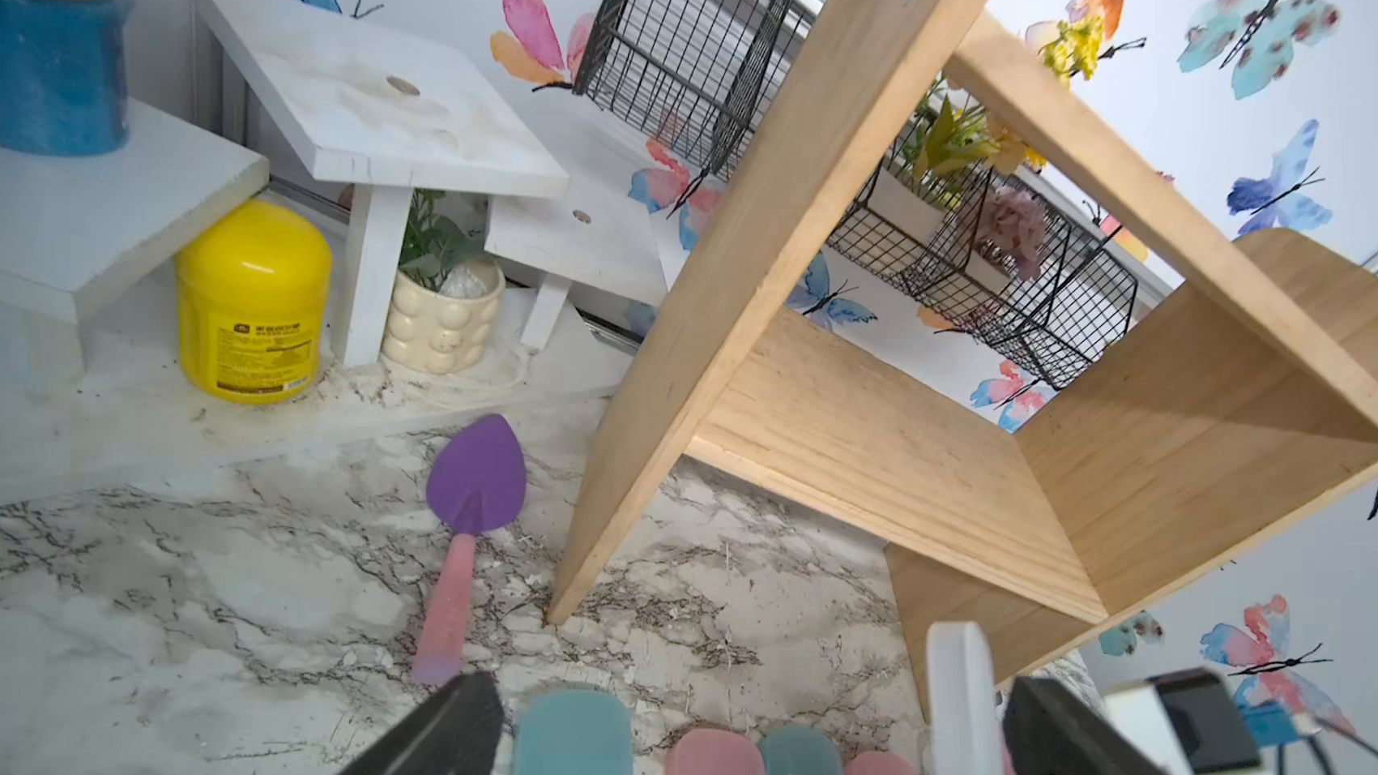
1. A robot computes the horizontal offset from the purple trowel to the yellow bottle @ column 255, row 267 in image pixels, with x increasing rightward. Is that offset negative or positive?
1) positive 2) negative
2)
2. If an object at the centre and the purple trowel were listed from right to left, would the purple trowel be listed after or before the centre object?
1) before 2) after
2)
3. To tow the yellow bottle @ column 255, row 267 toward the nearer side edge of the picture, do you pull it left?
1) no 2) yes
2)
